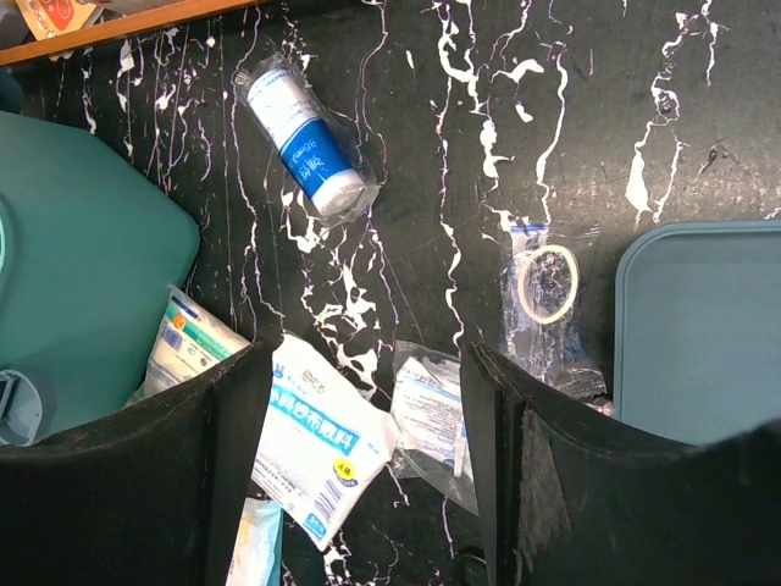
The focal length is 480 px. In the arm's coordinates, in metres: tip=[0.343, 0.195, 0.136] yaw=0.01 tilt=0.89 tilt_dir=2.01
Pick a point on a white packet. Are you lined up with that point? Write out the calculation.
White packet: at (311, 446)
Spot straight below the gripper: (473, 310)
Error right in the picture ≈ -0.091 m
Error up in the picture ≈ -0.084 m
Picture right, in the arm's axes = (cos(yaw), sin(yaw)) = (cos(0.01), sin(0.01)) = (1.000, 0.010)
Picture up, in the arm's axes = (-sin(yaw), cos(yaw)) = (-0.010, 1.000)
Move = error right * picture right + error up * picture up = -0.091 * (1.000, 0.010) + (-0.084) * (-0.010, 1.000) = (-0.090, -0.085) m
New position = tip + move = (0.343, 0.195) + (-0.090, -0.085) = (0.253, 0.110) m
Distance to move = sqrt((-0.090)^2 + (-0.085)^2) = 0.124 m
Lined up (within 0.02 m)? 0.124 >= 0.02, so no
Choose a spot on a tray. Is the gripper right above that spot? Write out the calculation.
Tray: at (702, 331)
Spot straight below the gripper: (473, 310)
Error right in the picture ≈ 0.105 m
Error up in the picture ≈ -0.004 m
Picture right, in the arm's axes = (cos(yaw), sin(yaw)) = (cos(0.01), sin(0.01)) = (1.000, 0.010)
Picture up, in the arm's axes = (-sin(yaw), cos(yaw)) = (-0.010, 1.000)
Move = error right * picture right + error up * picture up = 0.105 * (1.000, 0.010) + (-0.004) * (-0.010, 1.000) = (0.105, -0.003) m
New position = tip + move = (0.343, 0.195) + (0.105, -0.003) = (0.448, 0.192) m
Distance to move = sqrt(0.105^2 + (-0.003)^2) = 0.105 m
Lined up (within 0.02 m)? 0.105 >= 0.02, so no
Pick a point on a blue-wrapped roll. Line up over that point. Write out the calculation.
Blue-wrapped roll: at (306, 147)
Spot straight below the gripper: (473, 310)
Error right in the picture ≈ -0.081 m
Error up in the picture ≈ 0.086 m
Picture right, in the arm's axes = (cos(yaw), sin(yaw)) = (cos(0.01), sin(0.01)) = (1.000, 0.010)
Picture up, in the arm's axes = (-sin(yaw), cos(yaw)) = (-0.010, 1.000)
Move = error right * picture right + error up * picture up = -0.081 * (1.000, 0.010) + 0.086 * (-0.010, 1.000) = (-0.082, 0.085) m
New position = tip + move = (0.343, 0.195) + (-0.082, 0.085) = (0.261, 0.280) m
Distance to move = sqrt((-0.082)^2 + 0.085^2) = 0.118 m
Lined up to begin with (within 0.02 m)? 0.118 >= 0.02, so no
